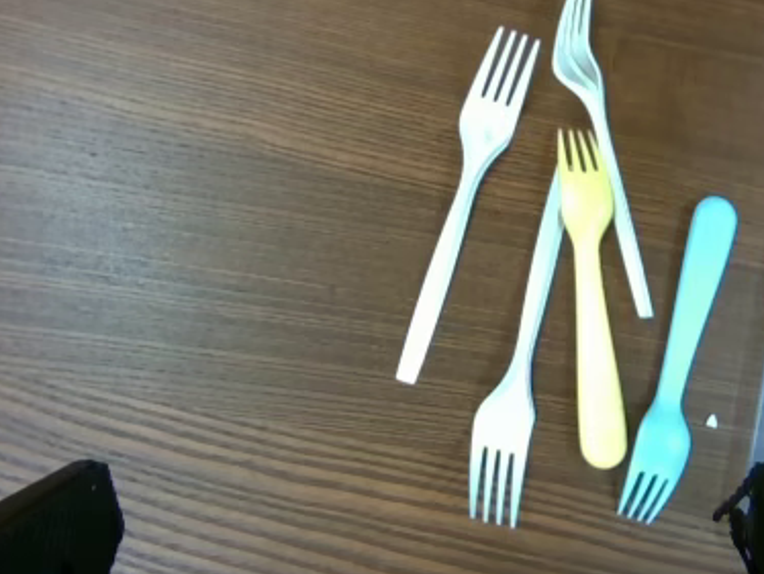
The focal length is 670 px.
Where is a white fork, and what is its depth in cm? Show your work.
Pixel: (491, 111)
Edge pixels: (401, 380), (517, 34)
Size in pixels = √((517 − 401)² + (380 − 34)²) = 365 px
True size ≈ 17.6 cm
Distance from the camera = focal length × true size ÷ size in pixels = 670 × 17.6 ÷ 365 = 32.3 cm
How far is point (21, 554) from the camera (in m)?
0.07
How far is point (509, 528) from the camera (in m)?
0.29
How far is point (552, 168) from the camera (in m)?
0.32
